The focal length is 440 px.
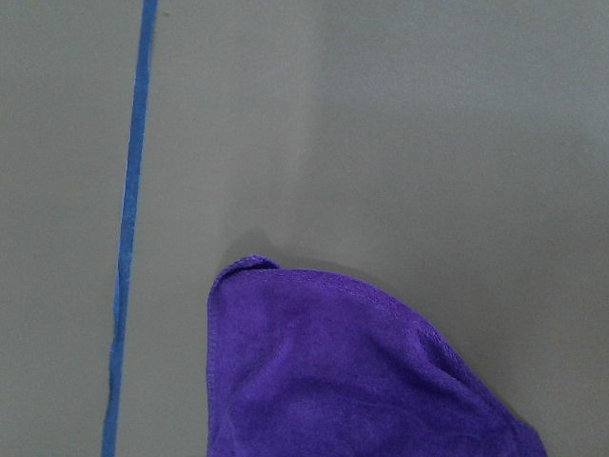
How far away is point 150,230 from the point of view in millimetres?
278

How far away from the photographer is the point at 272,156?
0.259m

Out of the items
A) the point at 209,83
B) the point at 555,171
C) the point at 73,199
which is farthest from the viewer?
the point at 73,199

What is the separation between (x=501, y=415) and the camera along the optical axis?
0.747 ft

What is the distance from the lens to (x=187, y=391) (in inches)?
11.03

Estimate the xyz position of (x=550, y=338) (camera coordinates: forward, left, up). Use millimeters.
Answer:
(234, -130, -59)

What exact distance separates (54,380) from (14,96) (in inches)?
7.62

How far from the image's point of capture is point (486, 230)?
0.237 metres

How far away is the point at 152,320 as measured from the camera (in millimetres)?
282

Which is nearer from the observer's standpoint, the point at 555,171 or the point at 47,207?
the point at 555,171

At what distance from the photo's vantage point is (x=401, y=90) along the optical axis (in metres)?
0.242

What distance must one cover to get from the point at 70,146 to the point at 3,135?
54mm

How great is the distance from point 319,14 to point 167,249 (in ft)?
0.546

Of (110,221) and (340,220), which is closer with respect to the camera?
(340,220)

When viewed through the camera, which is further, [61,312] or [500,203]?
[61,312]

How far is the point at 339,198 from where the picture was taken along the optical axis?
0.253 meters

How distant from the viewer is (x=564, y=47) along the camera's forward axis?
22.4 cm

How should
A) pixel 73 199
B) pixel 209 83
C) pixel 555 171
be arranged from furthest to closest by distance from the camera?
pixel 73 199, pixel 209 83, pixel 555 171

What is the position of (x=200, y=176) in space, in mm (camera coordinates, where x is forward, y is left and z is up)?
(269, 64, 31)

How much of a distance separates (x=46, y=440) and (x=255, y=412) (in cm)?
16.9

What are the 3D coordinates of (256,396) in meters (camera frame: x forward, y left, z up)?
(0.252, 0.028, -0.097)

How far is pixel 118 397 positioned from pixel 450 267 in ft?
0.748

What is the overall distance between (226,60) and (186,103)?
36mm
